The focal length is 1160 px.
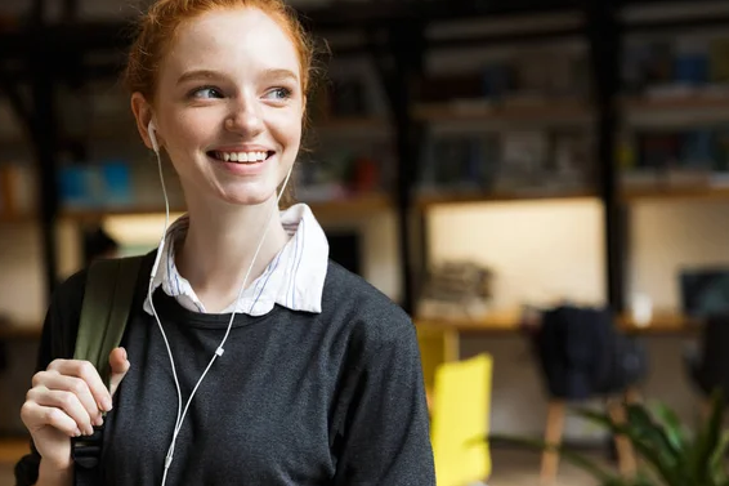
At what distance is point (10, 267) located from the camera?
8.32 metres

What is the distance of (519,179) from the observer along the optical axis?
23.5ft

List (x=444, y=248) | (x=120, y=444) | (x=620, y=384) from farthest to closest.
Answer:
(x=444, y=248), (x=620, y=384), (x=120, y=444)

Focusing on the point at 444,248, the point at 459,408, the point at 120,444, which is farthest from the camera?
the point at 444,248

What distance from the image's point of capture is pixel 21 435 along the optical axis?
8.00 metres

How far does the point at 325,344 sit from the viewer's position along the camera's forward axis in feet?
4.01

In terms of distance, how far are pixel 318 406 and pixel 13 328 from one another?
707 cm

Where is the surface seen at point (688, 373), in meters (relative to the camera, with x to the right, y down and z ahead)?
(1.83, 0.74, 6.54)

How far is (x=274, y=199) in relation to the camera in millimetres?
1290

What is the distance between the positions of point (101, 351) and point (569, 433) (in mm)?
6352

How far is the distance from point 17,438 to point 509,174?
3.80 m

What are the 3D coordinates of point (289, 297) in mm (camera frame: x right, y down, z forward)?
(-82, 59, 1257)

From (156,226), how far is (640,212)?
3271mm

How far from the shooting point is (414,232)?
737 centimetres

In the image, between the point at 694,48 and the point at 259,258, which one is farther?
the point at 694,48

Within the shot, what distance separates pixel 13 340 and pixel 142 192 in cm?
143

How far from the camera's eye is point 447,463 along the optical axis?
445 cm

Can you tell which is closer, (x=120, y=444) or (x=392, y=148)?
(x=120, y=444)

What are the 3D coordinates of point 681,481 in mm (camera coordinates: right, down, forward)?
(544, 408, 1978)

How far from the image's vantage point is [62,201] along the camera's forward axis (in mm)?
7897

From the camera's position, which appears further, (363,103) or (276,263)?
(363,103)

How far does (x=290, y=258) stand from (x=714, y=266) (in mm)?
6179

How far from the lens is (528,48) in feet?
24.0
